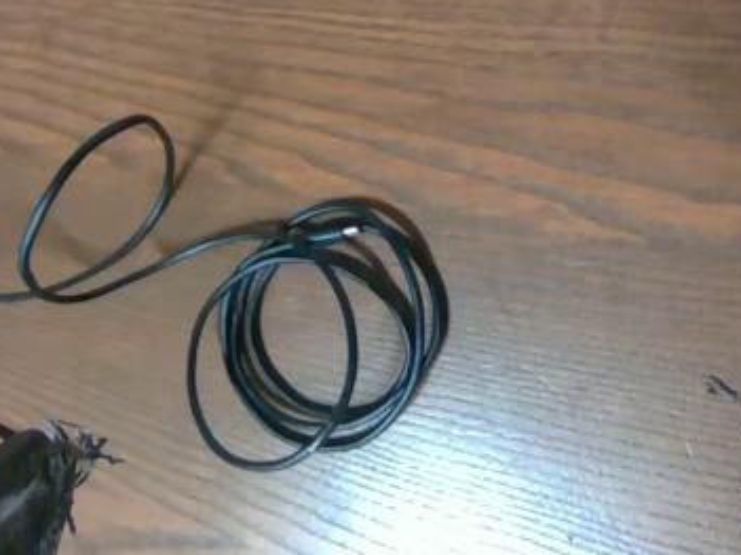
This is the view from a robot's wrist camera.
The gap between the jaw tips and the coil at pixel (315, 338) is about 24.5cm.
